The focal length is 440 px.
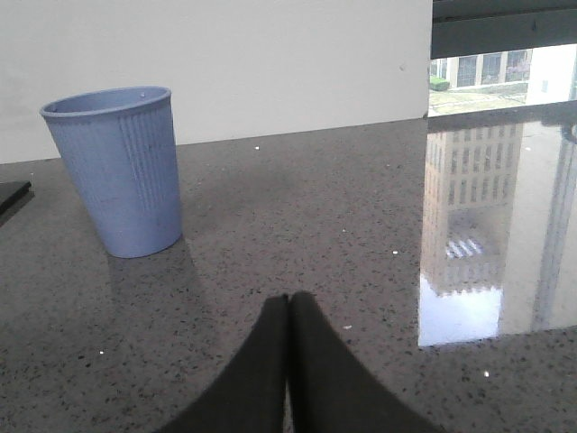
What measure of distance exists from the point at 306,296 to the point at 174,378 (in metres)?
0.13

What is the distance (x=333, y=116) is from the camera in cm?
57.2

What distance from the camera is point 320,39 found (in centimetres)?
53.0

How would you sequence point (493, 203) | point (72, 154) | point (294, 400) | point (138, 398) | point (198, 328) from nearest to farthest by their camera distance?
point (294, 400) < point (138, 398) < point (198, 328) < point (72, 154) < point (493, 203)

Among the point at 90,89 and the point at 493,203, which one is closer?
the point at 493,203

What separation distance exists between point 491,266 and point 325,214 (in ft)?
0.43

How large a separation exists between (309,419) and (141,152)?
0.817ft

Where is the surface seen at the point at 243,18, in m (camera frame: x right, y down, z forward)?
(-0.055, -0.218, 0.513)

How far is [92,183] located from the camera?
28.8cm

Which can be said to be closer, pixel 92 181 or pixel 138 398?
pixel 138 398

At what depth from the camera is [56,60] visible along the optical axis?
0.51 m

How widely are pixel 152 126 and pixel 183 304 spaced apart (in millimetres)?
114

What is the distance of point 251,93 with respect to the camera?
0.55 m

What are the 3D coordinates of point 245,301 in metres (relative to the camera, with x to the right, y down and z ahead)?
(-0.027, 0.055, 0.259)

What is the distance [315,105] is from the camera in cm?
56.3

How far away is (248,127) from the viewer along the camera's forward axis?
0.57 meters

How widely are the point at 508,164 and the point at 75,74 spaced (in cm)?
48.2

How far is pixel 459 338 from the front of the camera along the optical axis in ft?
0.71

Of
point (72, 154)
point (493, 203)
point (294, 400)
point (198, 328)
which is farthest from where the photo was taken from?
point (493, 203)

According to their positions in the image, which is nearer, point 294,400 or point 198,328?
point 294,400

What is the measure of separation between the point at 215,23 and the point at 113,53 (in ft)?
0.41

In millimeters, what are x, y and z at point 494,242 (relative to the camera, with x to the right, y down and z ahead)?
(135, 23, 296)

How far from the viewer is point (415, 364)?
20.5cm
